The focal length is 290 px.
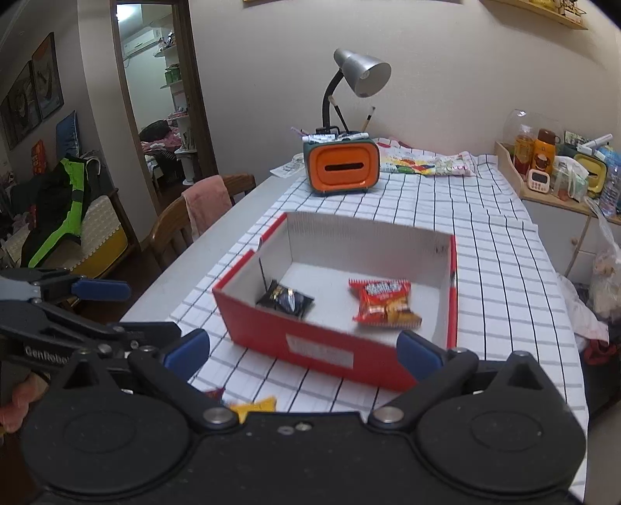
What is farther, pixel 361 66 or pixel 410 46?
pixel 410 46

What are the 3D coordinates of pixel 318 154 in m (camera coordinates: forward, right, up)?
(0.695, 0.032, 0.277)

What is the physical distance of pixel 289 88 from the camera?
102.2 centimetres

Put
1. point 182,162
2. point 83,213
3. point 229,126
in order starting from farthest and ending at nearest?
point 182,162 → point 83,213 → point 229,126

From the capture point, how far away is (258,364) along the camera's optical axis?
380mm

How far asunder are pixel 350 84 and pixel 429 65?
0.38 m

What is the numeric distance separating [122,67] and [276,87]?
5.089 ft

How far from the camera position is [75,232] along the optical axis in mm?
1290

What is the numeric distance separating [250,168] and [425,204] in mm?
908

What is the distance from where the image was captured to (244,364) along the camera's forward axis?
1.255ft

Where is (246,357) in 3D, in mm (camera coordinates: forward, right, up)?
(391, -85, -132)

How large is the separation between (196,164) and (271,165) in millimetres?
2217

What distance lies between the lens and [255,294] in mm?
440

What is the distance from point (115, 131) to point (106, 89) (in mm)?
348

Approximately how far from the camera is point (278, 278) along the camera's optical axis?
0.51 meters

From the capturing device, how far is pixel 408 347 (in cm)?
11.2

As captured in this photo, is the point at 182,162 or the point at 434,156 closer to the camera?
the point at 434,156

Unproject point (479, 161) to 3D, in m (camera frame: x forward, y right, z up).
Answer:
(0.879, 0.643, 0.381)

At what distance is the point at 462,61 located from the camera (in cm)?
73.3

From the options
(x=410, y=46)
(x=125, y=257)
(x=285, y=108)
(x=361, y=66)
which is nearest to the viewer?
(x=361, y=66)

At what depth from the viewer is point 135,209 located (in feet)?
6.46

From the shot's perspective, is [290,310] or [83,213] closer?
[290,310]

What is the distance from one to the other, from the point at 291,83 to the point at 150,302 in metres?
0.98
